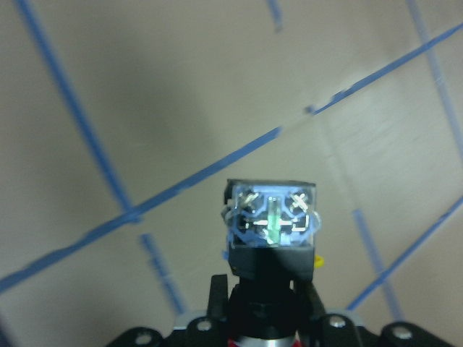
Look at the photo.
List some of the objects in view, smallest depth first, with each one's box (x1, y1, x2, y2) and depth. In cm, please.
- blue tape strip: [0, 127, 281, 294], 27.5 cm
- blue tape strip: [15, 0, 132, 212], 29.1 cm
- blue tape strip: [140, 234, 187, 314], 31.5 cm
- blue tape strip: [352, 209, 404, 321], 43.8 cm
- blue tape strip: [407, 0, 463, 161], 53.0 cm

